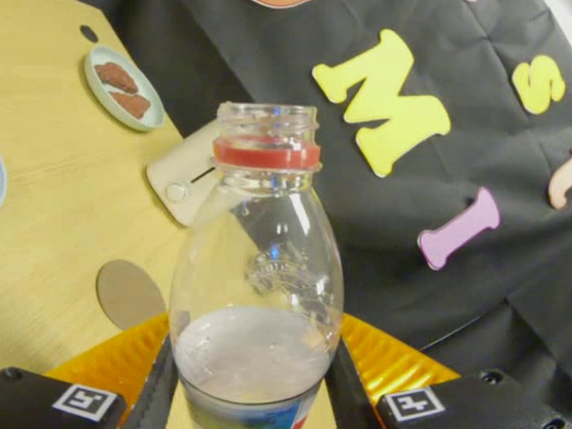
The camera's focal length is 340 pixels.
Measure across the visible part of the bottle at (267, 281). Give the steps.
Physical size ≈ 5.3 cm
Opposite edges: (172, 278), (341, 285)
Size in the image = √((341 − 172)² + (285 − 278)²) = 169 px
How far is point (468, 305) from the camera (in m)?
0.883
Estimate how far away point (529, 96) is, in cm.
75.6
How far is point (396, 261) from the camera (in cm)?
85.8
